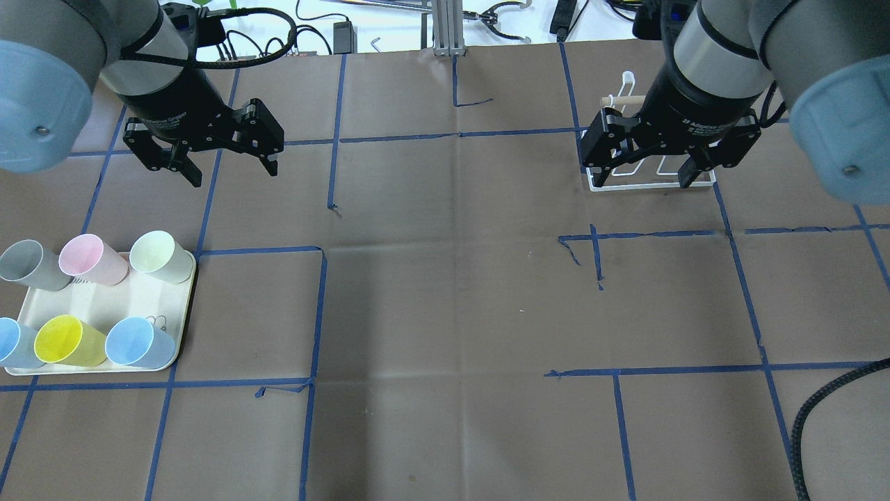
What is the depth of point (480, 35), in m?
1.202
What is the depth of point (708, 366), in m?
0.772
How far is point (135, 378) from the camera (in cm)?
81.2
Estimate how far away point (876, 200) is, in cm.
24.2
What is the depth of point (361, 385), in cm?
79.1
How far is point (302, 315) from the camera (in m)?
0.843
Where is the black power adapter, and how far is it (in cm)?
(345, 33), 121.6 cm
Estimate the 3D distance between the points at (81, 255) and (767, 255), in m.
1.203
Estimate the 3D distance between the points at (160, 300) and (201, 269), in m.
0.085
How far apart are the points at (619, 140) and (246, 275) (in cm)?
69.0
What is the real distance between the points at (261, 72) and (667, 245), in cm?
92.3
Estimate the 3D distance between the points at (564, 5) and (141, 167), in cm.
104.8
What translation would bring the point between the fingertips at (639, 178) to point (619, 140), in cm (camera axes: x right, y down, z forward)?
-4.1, -2.9, -5.6
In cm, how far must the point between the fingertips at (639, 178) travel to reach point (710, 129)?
14.4
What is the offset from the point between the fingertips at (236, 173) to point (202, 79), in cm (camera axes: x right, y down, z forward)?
2.8, -6.5, -13.5
